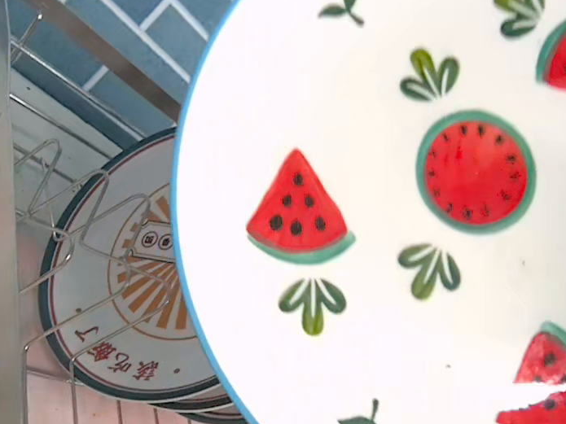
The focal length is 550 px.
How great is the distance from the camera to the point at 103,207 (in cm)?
36.2

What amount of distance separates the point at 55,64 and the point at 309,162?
41.7cm

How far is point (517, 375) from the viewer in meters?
0.174

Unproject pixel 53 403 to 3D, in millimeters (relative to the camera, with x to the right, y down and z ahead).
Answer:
(-134, 105, 306)

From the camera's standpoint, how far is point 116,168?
1.226 ft

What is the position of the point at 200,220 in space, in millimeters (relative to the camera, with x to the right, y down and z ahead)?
(-26, 4, 170)

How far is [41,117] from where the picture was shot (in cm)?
47.8

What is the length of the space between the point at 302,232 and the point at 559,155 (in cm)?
9.0

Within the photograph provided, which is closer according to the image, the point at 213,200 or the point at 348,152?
the point at 213,200

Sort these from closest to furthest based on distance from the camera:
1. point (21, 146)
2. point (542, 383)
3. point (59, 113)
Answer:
point (542, 383)
point (21, 146)
point (59, 113)

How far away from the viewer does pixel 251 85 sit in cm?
18.4

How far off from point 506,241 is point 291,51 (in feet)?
0.305

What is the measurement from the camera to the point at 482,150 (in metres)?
0.192

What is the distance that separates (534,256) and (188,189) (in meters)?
0.116

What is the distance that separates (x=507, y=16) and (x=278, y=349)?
0.130 meters

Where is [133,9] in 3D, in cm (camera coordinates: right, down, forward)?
(-13.4, -16.3, 51.5)

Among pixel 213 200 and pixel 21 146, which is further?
pixel 21 146

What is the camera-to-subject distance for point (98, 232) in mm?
356

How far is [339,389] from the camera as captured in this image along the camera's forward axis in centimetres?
17.1

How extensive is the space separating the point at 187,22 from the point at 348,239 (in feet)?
1.317

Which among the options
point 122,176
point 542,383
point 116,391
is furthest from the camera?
point 122,176

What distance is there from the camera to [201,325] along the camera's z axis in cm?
16.1
